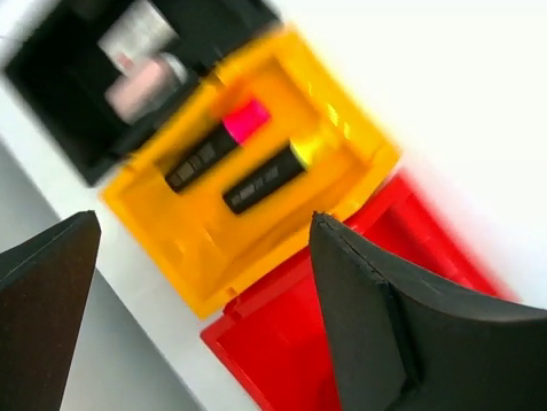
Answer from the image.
1. Hey, the place where the yellow bin near (211, 250) is: how would the pink cap near (242, 122) have to move to get there, in the camera's left/right, up/down and forward/back? [inches] Positive means left and down and forward.
(1.0, 4.1, 1.2)
2. Does the pink cap near (242, 122) have a width smaller than 0.4 inches? (Y/N)
N
